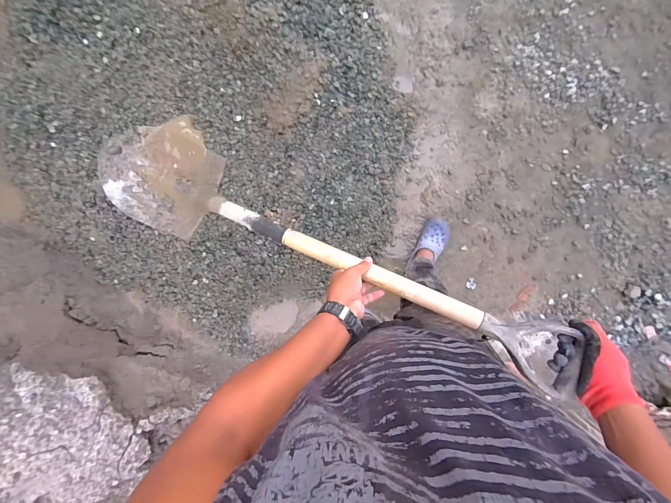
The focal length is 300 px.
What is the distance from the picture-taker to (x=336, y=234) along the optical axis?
4.194 ft

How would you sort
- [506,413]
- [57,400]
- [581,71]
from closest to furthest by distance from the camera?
1. [506,413]
2. [57,400]
3. [581,71]

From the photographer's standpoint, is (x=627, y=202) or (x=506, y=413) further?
(x=627, y=202)

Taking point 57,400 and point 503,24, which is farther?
point 503,24

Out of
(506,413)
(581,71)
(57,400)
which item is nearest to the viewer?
(506,413)

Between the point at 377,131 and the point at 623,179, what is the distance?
38.47 inches

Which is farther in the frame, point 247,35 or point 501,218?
point 501,218

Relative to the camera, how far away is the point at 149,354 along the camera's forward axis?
1287mm

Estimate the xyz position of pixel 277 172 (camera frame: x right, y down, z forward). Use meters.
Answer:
(-0.238, -0.322, 1.232)

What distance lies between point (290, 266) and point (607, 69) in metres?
1.44

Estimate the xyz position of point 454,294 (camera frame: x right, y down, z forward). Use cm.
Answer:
(52.7, 19.1, 133.7)

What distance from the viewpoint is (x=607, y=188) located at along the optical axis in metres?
1.19

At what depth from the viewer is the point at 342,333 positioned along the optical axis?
45.1cm

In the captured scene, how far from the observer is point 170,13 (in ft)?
3.80

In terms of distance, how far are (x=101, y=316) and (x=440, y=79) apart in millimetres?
1771

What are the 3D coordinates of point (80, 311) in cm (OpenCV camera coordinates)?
(-109.0, 25.8, 129.2)

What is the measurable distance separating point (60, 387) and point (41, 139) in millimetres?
966

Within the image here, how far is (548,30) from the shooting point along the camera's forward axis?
1175 mm

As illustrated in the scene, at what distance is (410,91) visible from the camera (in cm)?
125.5

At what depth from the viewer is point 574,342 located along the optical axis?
503 mm

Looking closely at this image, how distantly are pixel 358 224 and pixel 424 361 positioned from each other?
0.98m

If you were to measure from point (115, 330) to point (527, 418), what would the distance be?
160.5cm

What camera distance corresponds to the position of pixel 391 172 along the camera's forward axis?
1.30 m
